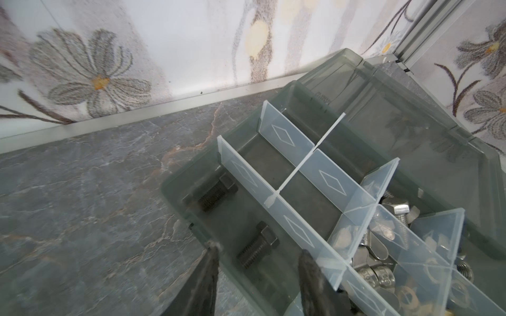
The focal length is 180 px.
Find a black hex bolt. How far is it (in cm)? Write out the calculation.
Location: (264, 242)
Opposite edges: (238, 259), (272, 231)
Apparent span = √((272 − 238)² + (259 − 231)²) = 44 px
Physical span ≈ 4.0 cm
Distance = focal length × physical span ÷ apparent span = 180 × 4.0 ÷ 44 = 16.4 cm
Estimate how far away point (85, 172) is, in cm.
18.6
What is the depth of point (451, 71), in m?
0.378
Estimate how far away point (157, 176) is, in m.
0.196
